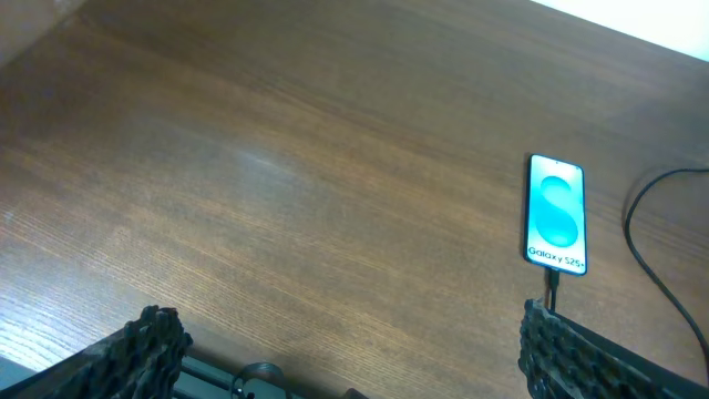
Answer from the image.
**What's the remaining forward stroke to the phone at (555, 223)? Use cm. No need to be exact. Tell me briefly.**
Around 32 centimetres forward.

**is the gripper right of the phone at (555, 223)**
nope

